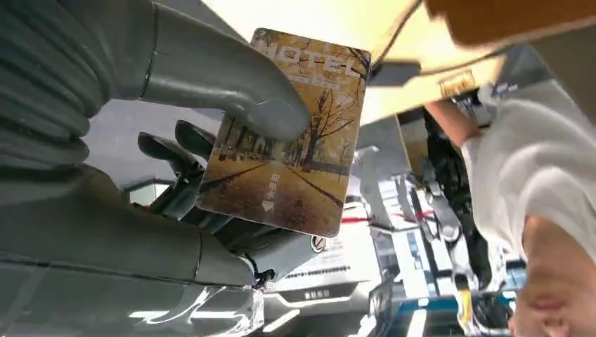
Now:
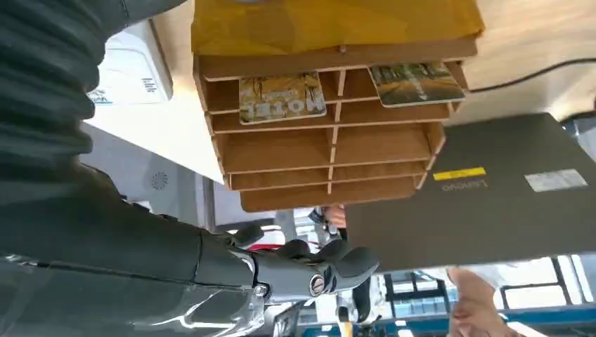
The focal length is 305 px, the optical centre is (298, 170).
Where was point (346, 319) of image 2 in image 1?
[465, 287]
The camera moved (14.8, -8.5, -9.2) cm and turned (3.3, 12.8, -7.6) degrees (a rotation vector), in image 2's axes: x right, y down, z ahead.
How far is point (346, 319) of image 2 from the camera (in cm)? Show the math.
In image 1: (465, 287)
Lens distortion: small
Without the rotation = (465, 287) rotated by (-3.3, -12.8, 7.6) degrees = (372, 312)
Disparity in x = 372 - 346 = 26 px
Pixels from centre = 372 - 298 = 74 px
Depth = (focal length * move right - pixels from centre * move ahead) / disparity = (305 * 14.8 - 74 * (-9.2)) / 26 = (4514 - (-680.8)) / 26 = 5194.8 / 26 = 199.8 cm
